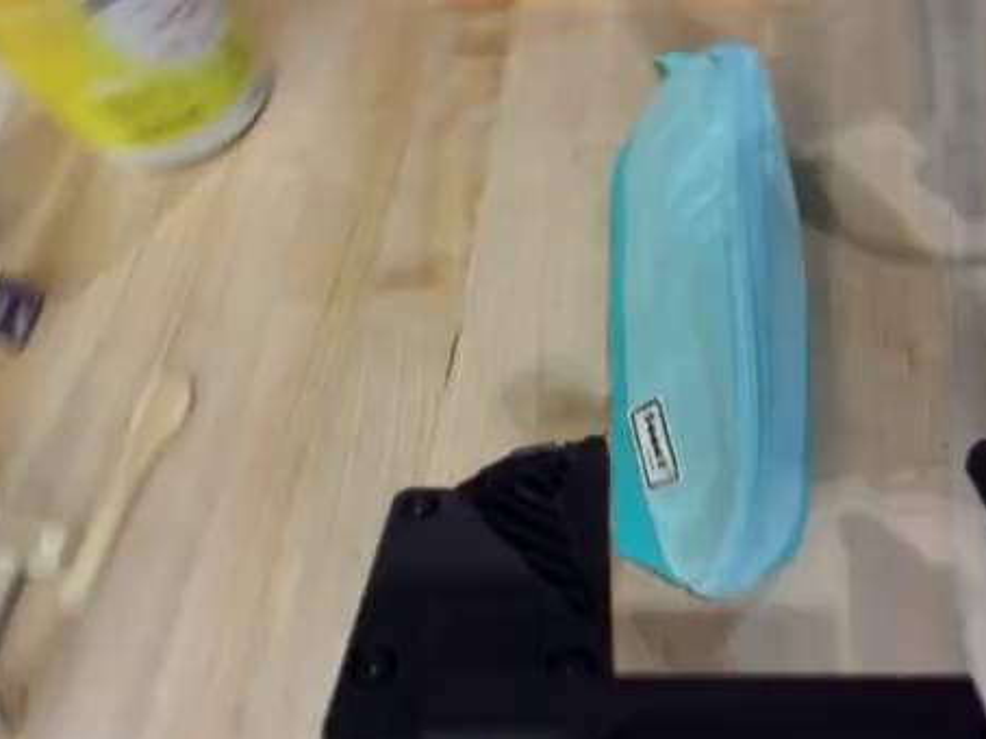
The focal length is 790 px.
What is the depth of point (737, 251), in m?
0.274
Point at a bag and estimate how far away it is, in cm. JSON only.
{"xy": [709, 283], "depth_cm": 27.2}
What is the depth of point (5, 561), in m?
0.337
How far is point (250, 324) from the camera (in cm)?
38.1
